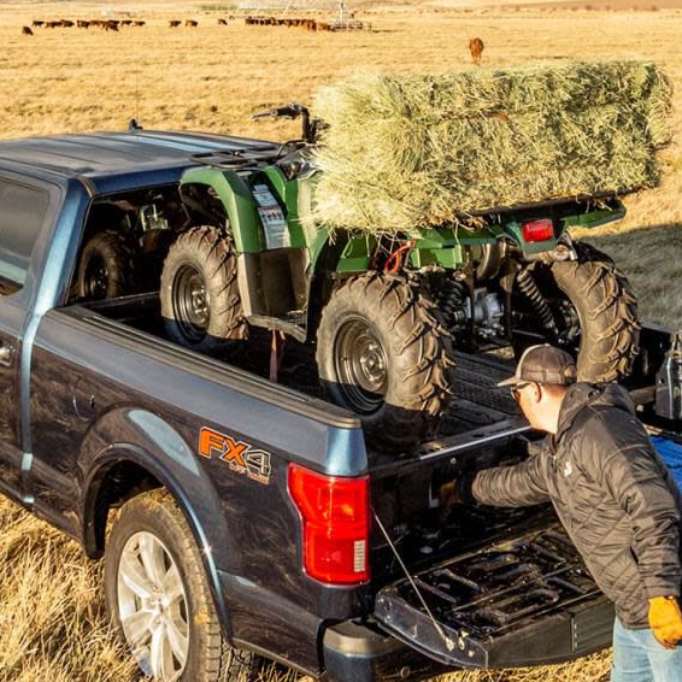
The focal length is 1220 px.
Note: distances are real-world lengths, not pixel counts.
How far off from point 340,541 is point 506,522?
0.82 m

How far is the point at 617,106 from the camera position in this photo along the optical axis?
17.0ft

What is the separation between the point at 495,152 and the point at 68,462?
2029mm

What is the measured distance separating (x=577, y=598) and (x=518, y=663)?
1.27ft

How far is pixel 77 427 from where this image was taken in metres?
4.61

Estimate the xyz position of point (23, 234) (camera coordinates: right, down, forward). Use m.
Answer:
(-1.35, -0.45, 5.17)

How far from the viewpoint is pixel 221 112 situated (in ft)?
84.1

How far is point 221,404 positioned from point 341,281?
152 centimetres

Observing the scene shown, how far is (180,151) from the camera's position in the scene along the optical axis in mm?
5833

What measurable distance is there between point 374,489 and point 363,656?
49 cm

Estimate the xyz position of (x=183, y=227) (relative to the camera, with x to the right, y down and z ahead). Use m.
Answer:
(-0.76, -0.55, 5.94)

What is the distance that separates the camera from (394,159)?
4512 mm

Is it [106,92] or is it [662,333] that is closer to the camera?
[662,333]

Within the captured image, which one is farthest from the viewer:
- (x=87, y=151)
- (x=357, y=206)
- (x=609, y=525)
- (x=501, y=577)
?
(x=87, y=151)

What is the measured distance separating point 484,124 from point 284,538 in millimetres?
1908

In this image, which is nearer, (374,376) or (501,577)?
(501,577)

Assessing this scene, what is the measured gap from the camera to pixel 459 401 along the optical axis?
5.17m

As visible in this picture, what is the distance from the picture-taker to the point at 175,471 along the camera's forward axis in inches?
161

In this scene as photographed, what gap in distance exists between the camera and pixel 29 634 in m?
4.68

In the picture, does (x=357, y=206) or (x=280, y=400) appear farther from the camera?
(x=357, y=206)

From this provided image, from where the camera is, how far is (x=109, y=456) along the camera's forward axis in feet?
14.4

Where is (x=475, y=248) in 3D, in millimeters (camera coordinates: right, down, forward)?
(544, -373, 4981)

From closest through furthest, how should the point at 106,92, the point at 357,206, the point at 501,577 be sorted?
the point at 501,577
the point at 357,206
the point at 106,92
